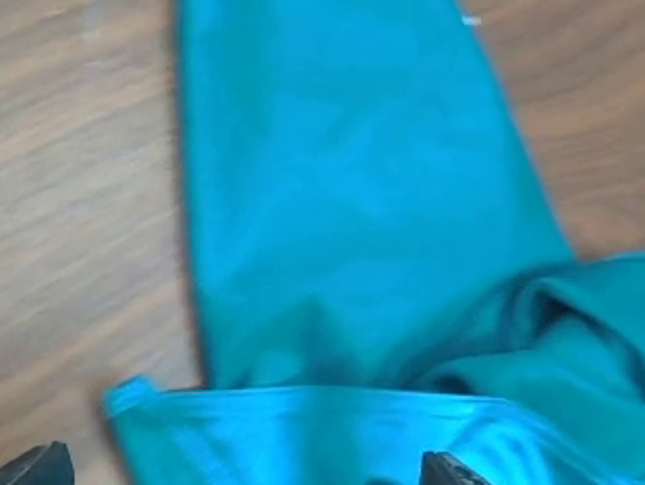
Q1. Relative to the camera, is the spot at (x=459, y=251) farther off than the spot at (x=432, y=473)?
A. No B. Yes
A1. B

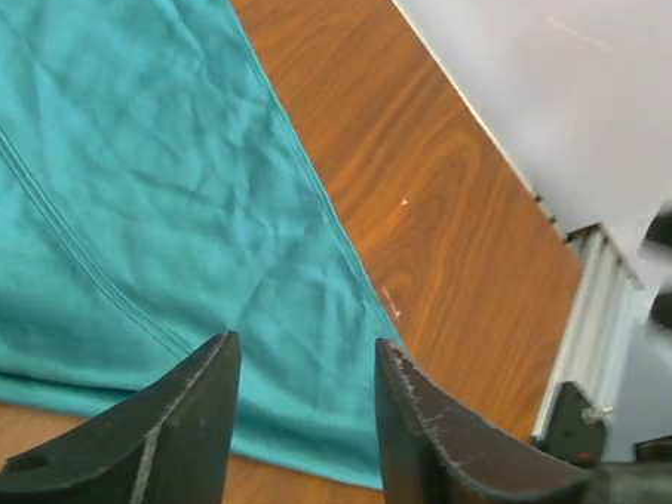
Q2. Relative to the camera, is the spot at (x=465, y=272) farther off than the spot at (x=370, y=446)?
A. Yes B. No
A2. A

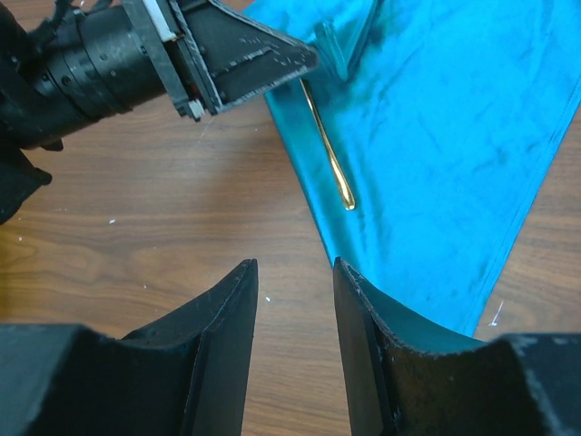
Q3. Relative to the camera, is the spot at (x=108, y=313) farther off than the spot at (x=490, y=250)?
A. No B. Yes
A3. B

